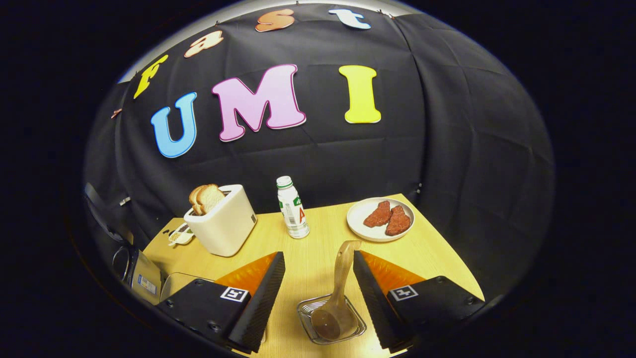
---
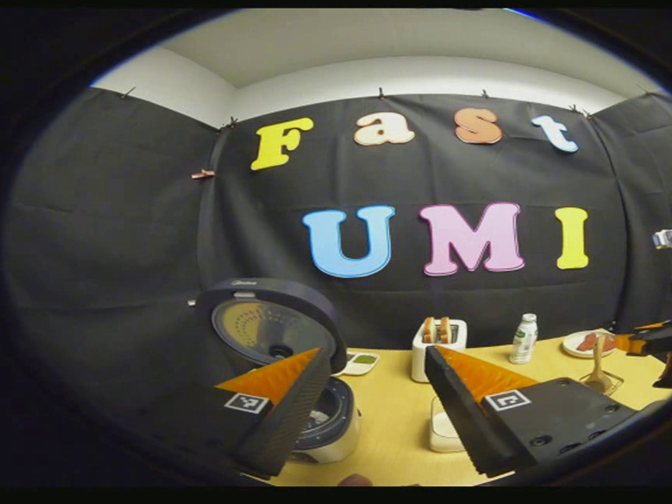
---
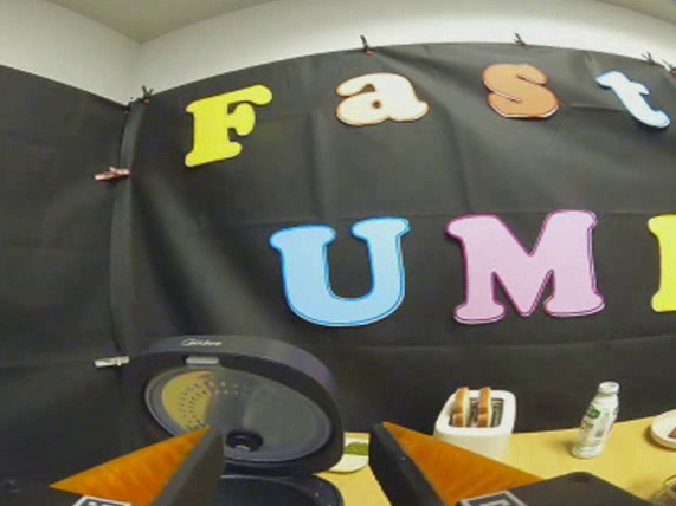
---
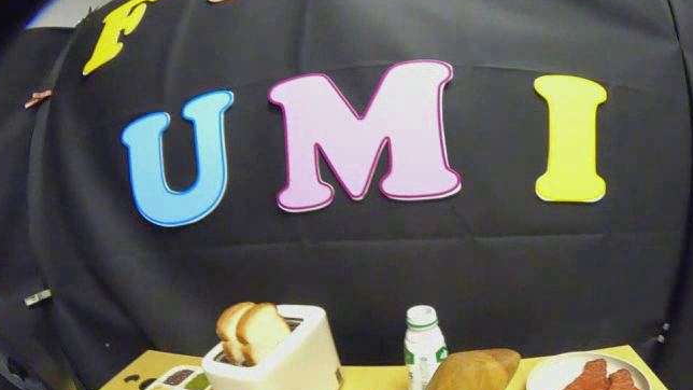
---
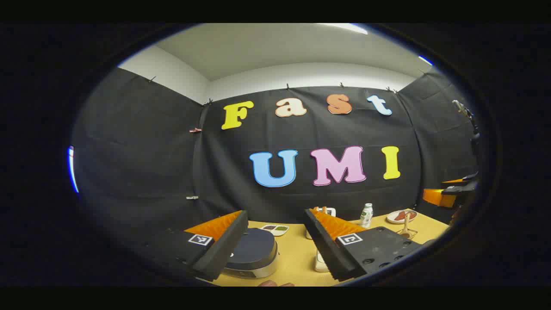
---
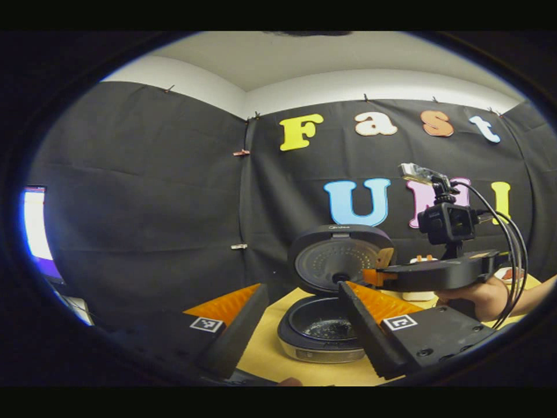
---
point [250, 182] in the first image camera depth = 0.640 m
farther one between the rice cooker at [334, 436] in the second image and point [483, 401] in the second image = The rice cooker at [334, 436] in the second image
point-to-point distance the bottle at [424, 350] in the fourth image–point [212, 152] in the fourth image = 0.629 m
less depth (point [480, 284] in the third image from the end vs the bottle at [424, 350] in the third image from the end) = The bottle at [424, 350] in the third image from the end
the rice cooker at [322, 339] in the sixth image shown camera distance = 0.254 m
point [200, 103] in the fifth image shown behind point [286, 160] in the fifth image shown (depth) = 0.263 m
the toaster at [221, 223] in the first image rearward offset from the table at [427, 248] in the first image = 0.057 m
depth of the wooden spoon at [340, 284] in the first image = 0.161 m
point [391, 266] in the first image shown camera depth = 0.101 m
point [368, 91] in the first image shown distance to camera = 0.544 m
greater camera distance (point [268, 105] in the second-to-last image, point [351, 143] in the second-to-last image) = Point [268, 105] in the second-to-last image
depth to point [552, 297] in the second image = 0.624 m
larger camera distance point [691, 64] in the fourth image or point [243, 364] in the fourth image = Point [691, 64] in the fourth image
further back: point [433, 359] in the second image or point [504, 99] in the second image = Point [504, 99] in the second image
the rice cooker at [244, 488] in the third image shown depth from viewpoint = 0.370 m
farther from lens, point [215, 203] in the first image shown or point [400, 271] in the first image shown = Point [215, 203] in the first image shown
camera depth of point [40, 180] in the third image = 0.801 m
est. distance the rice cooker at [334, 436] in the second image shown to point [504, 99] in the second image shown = 1.286 m
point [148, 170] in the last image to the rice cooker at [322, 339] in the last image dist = 0.946 m
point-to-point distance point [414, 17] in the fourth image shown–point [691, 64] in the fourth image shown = 0.708 m
